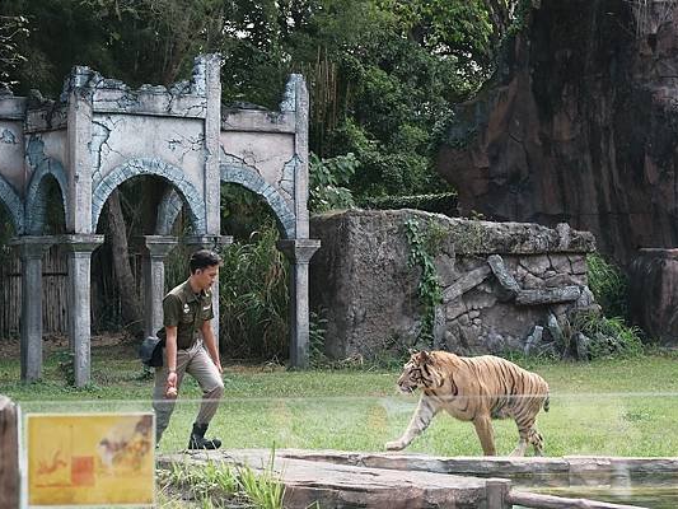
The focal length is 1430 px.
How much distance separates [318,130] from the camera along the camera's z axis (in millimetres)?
29782

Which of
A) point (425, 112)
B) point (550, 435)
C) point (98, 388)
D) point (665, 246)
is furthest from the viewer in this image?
point (425, 112)

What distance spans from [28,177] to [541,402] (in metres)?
9.31

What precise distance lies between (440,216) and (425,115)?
12147 mm

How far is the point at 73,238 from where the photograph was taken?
17145 mm

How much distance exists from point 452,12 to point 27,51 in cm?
1488

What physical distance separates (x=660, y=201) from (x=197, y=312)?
15.7m

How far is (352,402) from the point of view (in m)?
9.74

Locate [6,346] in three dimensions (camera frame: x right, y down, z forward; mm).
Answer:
(-6157, 1710, 26586)

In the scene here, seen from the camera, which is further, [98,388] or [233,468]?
[98,388]

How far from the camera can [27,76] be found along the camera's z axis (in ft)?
73.2

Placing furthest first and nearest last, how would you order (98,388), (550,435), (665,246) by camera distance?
(665,246), (98,388), (550,435)

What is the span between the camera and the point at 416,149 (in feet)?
108

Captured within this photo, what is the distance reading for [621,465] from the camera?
9.42m

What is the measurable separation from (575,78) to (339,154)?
6409 millimetres

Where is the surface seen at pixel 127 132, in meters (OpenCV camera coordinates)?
(-2.60, -1.50, 17.68)

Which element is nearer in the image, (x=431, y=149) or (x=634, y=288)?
(x=634, y=288)

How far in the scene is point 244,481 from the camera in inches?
311

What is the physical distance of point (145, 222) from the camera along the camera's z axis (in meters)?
22.5

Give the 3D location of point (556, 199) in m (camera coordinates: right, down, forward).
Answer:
(3.93, -1.00, 25.90)

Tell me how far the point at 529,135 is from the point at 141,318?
25.5 feet

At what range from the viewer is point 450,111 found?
3106 centimetres

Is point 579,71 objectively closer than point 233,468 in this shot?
No
